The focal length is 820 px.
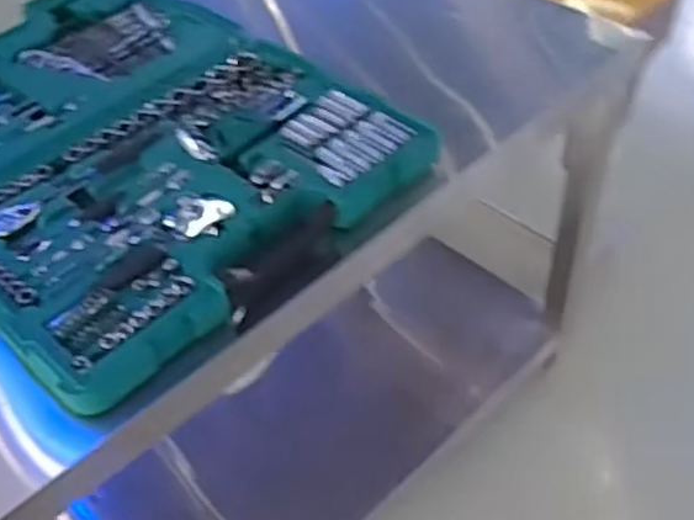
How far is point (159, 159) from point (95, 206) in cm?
10.2

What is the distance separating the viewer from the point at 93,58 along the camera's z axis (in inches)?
45.43

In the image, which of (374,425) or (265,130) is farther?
(374,425)

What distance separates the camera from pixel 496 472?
1.588m

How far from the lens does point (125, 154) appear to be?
39.81 inches

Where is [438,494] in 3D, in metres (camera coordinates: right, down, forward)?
(0.177, 0.456, 1.581)

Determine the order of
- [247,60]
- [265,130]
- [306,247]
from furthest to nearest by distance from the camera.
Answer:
[247,60], [265,130], [306,247]

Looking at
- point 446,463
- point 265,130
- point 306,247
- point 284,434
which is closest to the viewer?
point 306,247

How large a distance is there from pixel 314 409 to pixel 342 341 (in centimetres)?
21.4

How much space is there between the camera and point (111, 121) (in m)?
1.053

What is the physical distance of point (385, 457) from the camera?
6.685 feet

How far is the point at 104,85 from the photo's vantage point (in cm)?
109.6

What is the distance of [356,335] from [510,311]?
1.284 feet

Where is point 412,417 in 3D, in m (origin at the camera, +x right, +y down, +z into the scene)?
(0.159, 0.383, 1.983)

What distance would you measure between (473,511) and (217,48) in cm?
98.8

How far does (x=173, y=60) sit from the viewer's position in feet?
3.786

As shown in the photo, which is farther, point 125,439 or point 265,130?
point 265,130

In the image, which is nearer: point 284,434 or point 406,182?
point 406,182

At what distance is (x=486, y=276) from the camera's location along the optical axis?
6.118ft

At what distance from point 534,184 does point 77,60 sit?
1042 mm

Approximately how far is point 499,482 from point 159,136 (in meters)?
0.968

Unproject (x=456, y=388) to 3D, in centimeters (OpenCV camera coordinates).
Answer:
(26.0, 30.6, 193.6)

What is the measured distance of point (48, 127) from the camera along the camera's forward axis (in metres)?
1.044
